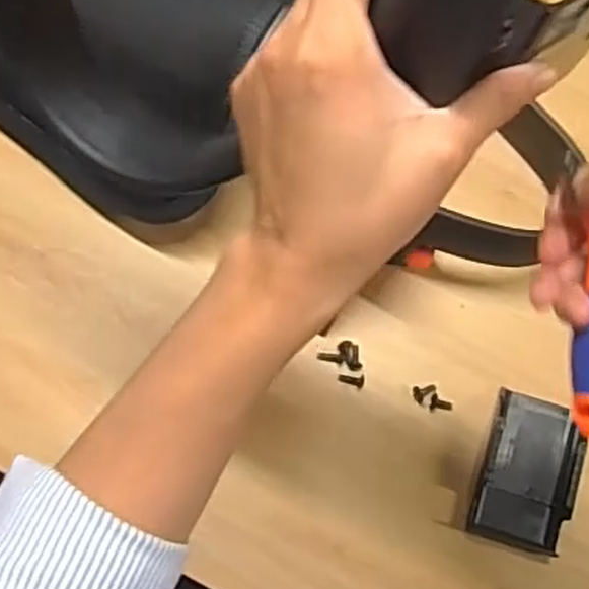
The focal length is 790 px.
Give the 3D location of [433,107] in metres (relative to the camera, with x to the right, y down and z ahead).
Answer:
(0.051, -0.068, 0.293)

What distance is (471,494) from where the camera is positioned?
0.673m

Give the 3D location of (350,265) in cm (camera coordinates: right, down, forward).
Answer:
(2.1, -1.1, 30.1)

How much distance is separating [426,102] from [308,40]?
0.049 metres

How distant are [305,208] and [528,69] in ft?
0.330

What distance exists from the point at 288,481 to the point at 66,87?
0.385 metres

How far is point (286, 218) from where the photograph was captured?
300 mm

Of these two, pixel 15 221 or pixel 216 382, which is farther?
pixel 15 221

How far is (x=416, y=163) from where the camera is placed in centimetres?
28.6

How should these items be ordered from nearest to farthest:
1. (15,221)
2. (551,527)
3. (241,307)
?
1. (241,307)
2. (551,527)
3. (15,221)

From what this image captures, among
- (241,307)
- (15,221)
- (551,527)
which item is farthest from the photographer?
(15,221)

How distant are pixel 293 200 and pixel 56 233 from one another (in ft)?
1.595

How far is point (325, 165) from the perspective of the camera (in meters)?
0.286

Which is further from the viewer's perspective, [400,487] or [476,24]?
[400,487]

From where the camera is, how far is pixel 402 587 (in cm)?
65.8

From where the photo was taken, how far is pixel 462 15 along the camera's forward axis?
26.7cm

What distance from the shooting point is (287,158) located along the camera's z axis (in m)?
0.293

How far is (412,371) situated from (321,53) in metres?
0.463

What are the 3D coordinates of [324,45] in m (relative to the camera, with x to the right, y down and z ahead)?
(0.010, -0.084, 0.274)

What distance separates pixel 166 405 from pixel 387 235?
111 millimetres

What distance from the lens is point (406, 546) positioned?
0.667 m

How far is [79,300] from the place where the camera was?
709 mm

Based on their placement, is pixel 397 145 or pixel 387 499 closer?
pixel 397 145
